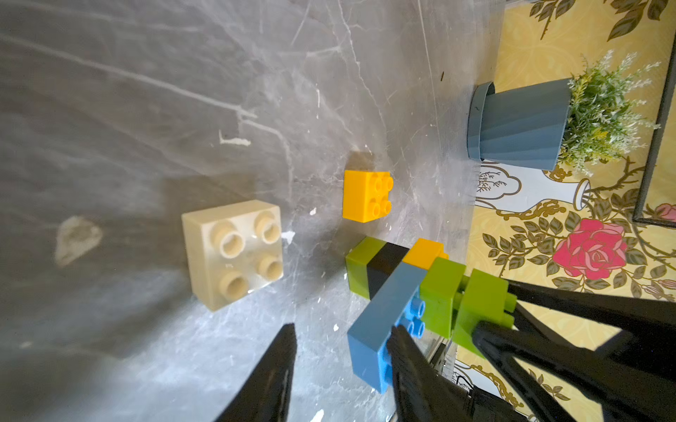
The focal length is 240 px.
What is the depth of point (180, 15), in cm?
8.0
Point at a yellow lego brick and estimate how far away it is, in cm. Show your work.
Pixel: (367, 186)
Edge pixels: (366, 221), (369, 172)
Size in pixels = sqrt((369 - 366)^2 + (221 - 172)^2) = 49 px
Physical size ≈ 3.1 cm
Distance from the camera = focal length * physical size / size in pixels = 240 * 3.1 / 49 = 15.2 cm
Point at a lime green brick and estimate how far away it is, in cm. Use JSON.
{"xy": [364, 251], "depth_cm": 18.3}
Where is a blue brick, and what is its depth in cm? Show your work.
Pixel: (395, 306)
Edge pixels: (357, 376), (424, 269)
Size in pixels = sqrt((424 - 357)^2 + (376 - 269)^2) = 126 px
Physical size ≈ 7.1 cm
Distance from the camera = focal length * physical size / size in pixels = 240 * 7.1 / 126 = 13.5 cm
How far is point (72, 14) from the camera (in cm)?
6.2
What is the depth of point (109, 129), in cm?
7.1
